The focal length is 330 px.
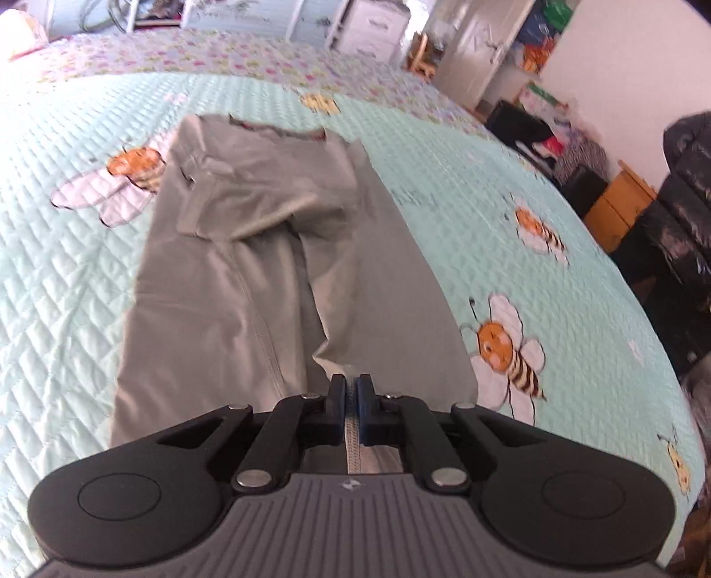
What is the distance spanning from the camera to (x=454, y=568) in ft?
0.125

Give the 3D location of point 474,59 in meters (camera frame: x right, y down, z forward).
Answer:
(1.025, -1.985, 2.033)

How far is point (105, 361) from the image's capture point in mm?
152

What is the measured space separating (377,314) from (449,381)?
69mm

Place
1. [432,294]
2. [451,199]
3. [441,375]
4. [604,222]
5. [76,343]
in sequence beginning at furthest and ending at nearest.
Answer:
[604,222] > [451,199] > [432,294] > [441,375] > [76,343]

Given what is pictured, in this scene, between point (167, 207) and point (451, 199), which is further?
point (451, 199)

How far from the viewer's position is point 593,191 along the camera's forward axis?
3.435ft

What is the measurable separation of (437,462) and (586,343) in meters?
0.375

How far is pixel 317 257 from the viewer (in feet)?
0.793

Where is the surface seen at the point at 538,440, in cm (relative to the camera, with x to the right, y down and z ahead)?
(4.8, 3.6, 6.9)

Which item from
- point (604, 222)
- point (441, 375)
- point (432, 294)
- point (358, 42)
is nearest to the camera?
point (441, 375)

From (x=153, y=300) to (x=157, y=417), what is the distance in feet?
0.248

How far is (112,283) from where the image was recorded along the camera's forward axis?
0.184 meters

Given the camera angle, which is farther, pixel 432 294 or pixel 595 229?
pixel 595 229

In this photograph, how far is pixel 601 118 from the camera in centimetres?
133.2

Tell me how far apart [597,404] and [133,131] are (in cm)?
62.1

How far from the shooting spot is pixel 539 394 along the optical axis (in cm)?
24.6

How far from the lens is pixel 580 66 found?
136.0 centimetres

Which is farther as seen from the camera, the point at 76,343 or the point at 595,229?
the point at 595,229

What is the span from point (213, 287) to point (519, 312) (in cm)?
28.6

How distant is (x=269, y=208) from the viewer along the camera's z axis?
251 millimetres

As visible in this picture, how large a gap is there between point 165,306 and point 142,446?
0.448ft

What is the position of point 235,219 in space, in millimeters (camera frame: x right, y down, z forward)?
(-87, -62, 237)
